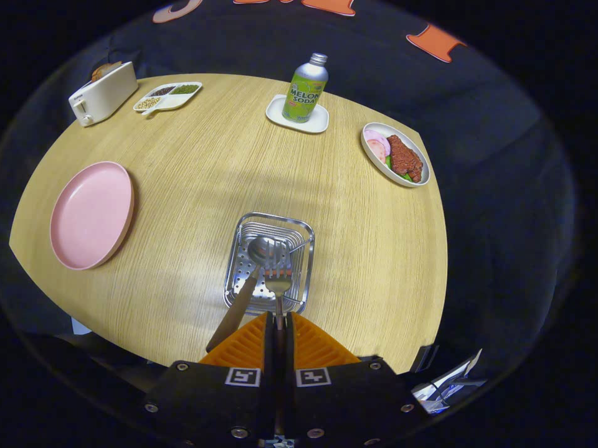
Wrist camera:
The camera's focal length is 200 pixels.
Is there a desk in view? Yes or no?

yes

In this picture, how far from the camera is point (204, 117)?

346 millimeters

How long would a straight line from point (310, 251) to point (336, 130) be?

322 millimeters

